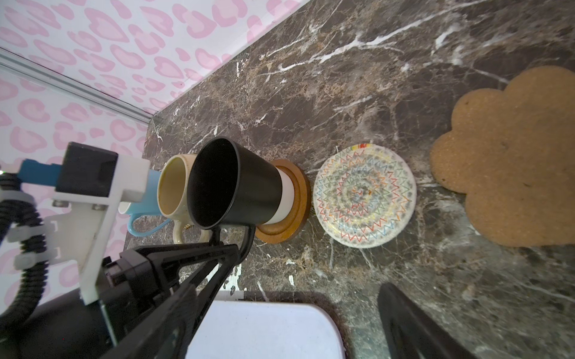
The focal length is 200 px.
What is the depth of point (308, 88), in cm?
29.7
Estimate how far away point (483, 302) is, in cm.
15.0
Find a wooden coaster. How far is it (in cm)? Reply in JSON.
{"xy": [296, 217], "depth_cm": 25.0}
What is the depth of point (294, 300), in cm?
24.3
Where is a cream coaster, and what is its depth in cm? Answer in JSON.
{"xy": [364, 199], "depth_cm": 21.1}
